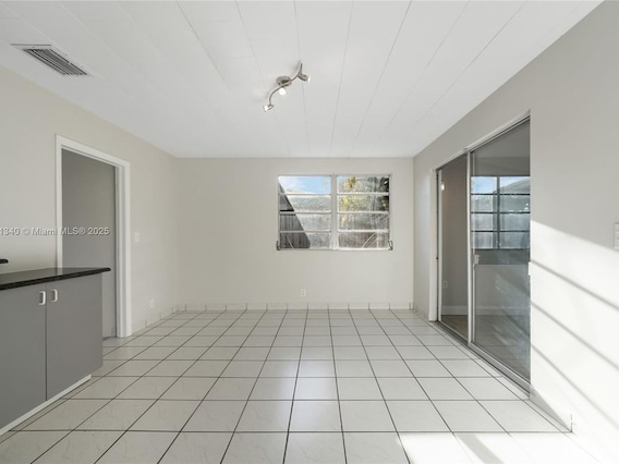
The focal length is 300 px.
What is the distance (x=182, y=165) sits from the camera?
5.36m

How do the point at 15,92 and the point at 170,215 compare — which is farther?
the point at 170,215

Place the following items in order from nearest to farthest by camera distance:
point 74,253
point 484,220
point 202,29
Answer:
point 202,29 < point 484,220 < point 74,253

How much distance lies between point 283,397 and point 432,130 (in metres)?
3.51

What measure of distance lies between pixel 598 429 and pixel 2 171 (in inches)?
177

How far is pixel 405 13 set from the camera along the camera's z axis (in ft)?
5.97

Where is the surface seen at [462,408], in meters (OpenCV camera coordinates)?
(1.17, 1.35, 2.25)

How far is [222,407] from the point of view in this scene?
2337 mm

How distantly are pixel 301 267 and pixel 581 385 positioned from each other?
3.93 m

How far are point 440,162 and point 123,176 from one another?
4.27 meters

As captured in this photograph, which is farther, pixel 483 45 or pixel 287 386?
pixel 287 386

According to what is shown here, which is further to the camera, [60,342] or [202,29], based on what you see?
[60,342]

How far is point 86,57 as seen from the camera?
232cm

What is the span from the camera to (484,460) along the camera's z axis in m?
1.75

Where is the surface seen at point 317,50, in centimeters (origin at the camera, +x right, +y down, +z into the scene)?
(6, -132, 219)

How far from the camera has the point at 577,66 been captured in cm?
187

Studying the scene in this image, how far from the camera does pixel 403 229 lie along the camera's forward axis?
525 centimetres

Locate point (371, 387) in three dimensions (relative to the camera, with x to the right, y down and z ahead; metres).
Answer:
(0.54, 1.35, 2.59)

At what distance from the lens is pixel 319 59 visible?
2.31 m

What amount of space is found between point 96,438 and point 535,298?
3.27 meters

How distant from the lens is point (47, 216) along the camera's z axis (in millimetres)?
2818

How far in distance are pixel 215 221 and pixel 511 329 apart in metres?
4.51

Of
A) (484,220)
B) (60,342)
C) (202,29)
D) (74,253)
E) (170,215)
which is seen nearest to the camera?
(202,29)
